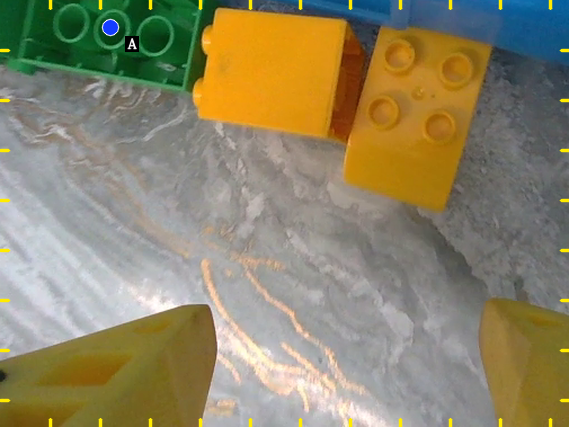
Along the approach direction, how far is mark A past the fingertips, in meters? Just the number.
0.081
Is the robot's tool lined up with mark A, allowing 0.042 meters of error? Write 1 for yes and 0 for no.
0
